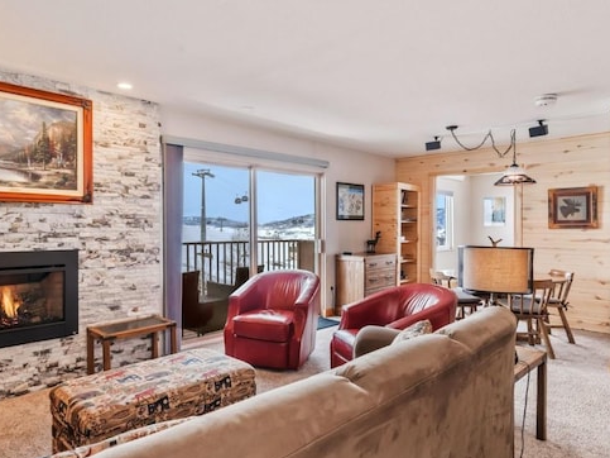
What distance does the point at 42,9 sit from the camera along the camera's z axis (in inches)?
84.3

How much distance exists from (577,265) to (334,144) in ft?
11.4

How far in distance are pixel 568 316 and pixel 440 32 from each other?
14.9ft

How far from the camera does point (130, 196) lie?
12.2 feet

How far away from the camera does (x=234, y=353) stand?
374cm

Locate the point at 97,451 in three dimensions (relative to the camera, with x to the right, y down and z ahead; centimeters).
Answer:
(-48, 51, 95)

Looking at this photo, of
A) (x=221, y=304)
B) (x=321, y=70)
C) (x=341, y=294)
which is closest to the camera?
(x=321, y=70)

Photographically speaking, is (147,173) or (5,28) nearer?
(5,28)

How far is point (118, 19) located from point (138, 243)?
6.64 ft

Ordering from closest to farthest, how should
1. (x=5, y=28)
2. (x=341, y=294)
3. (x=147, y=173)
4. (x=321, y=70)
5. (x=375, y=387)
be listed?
(x=375, y=387)
(x=5, y=28)
(x=321, y=70)
(x=147, y=173)
(x=341, y=294)

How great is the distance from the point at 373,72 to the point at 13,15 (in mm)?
2265

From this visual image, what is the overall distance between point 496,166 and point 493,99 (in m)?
2.44

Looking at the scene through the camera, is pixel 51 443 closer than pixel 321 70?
Yes

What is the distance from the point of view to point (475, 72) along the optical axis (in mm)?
3150

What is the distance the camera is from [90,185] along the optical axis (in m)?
3.42

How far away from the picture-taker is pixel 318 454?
36.3 inches

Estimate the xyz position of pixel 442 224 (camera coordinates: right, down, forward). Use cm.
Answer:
(262, -8, 818)

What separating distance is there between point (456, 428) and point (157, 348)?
2888 millimetres

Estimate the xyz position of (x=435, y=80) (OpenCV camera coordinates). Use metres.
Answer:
(1.00, -1.15, 3.31)

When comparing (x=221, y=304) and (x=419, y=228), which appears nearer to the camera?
(x=221, y=304)

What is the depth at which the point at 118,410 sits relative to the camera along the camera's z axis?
1.97 m

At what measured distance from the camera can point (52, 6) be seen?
83.3 inches

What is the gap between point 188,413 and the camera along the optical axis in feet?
7.23
